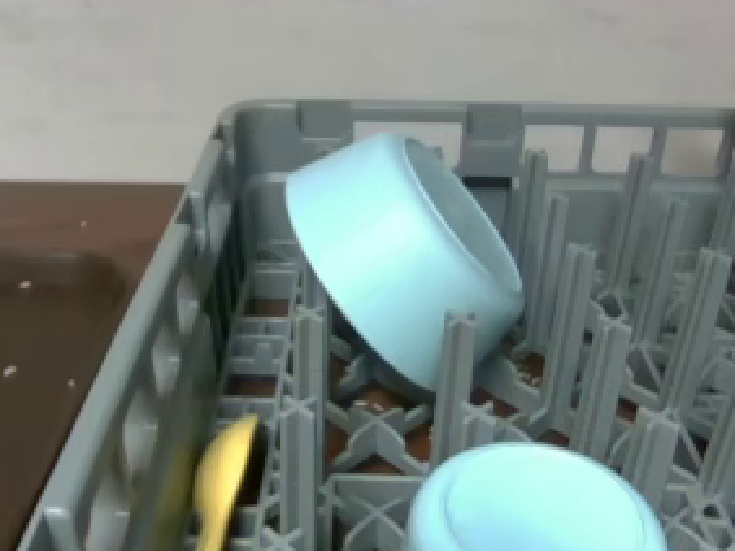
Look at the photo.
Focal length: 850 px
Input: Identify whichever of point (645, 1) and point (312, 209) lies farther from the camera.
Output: Point (645, 1)
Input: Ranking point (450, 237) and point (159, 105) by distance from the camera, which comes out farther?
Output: Point (159, 105)
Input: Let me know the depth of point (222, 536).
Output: 287 mm
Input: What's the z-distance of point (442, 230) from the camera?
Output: 322 mm
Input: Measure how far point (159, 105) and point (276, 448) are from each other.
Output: 332 mm
